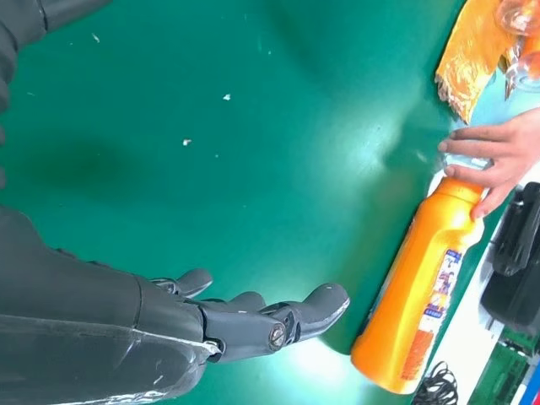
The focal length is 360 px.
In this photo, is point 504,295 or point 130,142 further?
point 504,295

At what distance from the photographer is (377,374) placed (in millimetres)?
407

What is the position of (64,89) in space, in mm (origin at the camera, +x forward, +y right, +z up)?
(173, -101, 56)

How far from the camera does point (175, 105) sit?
0.704ft

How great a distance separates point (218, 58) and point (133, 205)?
10.4 cm

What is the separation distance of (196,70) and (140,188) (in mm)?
78

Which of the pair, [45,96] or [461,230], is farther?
[461,230]

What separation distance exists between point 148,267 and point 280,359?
7.60 inches

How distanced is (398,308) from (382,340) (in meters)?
0.041

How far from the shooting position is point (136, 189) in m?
0.212

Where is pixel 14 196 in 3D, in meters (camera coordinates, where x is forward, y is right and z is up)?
(0.170, -0.125, 0.003)

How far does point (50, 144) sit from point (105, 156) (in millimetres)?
28

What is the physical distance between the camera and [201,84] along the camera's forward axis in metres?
0.222

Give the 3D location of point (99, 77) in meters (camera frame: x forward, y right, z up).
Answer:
(0.182, -0.087, 0.064)

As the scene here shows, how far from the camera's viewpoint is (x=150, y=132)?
0.209 m

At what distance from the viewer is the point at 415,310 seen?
41.6cm

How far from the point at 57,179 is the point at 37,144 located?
0.020 metres

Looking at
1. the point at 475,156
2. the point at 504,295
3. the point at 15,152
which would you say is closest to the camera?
the point at 15,152

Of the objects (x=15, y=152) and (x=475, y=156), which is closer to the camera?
(x=15, y=152)

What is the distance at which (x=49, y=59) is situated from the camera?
0.543 feet

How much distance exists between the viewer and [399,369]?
0.406 meters

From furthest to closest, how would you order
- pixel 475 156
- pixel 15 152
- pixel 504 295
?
pixel 504 295 > pixel 475 156 > pixel 15 152

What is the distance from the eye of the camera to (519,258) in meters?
0.699
